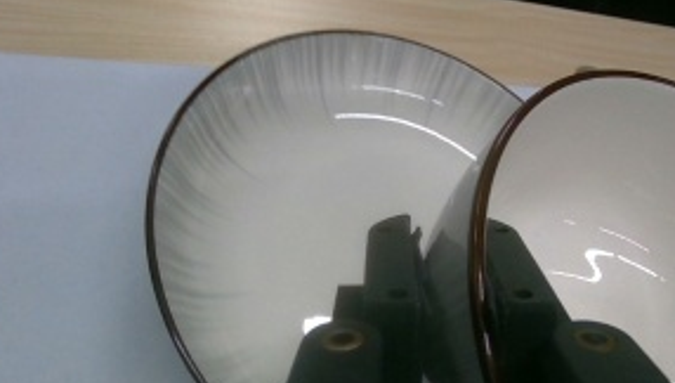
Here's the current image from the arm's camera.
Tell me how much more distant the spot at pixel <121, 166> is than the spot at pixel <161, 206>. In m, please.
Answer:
~0.04 m
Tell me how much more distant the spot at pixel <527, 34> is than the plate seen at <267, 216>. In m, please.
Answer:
~0.17 m
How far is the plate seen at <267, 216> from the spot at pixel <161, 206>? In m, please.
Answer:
~0.04 m
